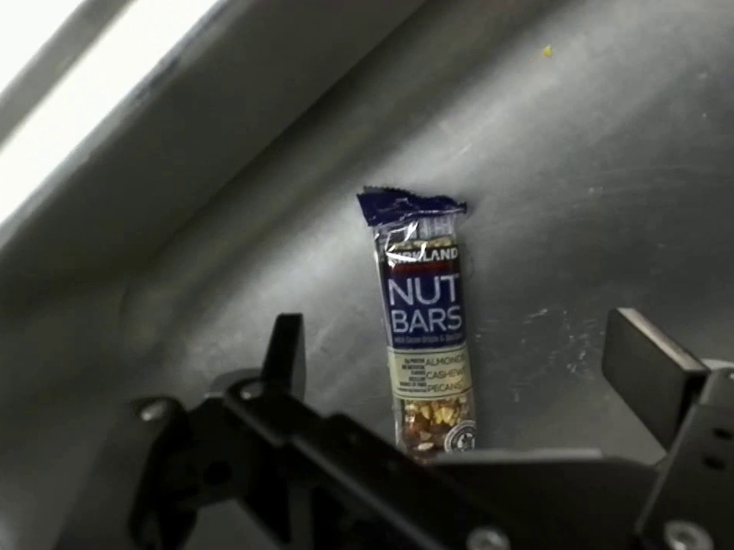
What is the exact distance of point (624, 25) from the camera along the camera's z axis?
0.750 ft

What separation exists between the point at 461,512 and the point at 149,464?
5.2 centimetres

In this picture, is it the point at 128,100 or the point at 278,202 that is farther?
the point at 278,202

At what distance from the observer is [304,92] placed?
21.5cm

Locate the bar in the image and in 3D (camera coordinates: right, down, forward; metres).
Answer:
(427, 328), at (0.027, 0.024, 0.248)

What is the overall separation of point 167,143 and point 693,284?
0.218 meters

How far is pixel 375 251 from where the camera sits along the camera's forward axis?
0.849ft

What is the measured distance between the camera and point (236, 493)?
0.100 m

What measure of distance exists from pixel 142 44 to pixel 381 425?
0.666 ft

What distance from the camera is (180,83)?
14.9 cm

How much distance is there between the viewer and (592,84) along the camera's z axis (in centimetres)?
23.5

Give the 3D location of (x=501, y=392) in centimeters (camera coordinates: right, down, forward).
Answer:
(6.3, 5.5, 26.6)

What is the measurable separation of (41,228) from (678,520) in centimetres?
17.0

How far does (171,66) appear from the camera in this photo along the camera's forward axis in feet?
0.470

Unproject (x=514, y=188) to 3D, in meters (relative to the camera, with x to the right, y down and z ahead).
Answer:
(0.065, -0.038, 0.248)

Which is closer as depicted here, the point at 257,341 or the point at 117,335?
the point at 117,335

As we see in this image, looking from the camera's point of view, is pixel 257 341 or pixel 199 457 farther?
pixel 257 341

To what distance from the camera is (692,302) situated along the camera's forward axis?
0.245 m
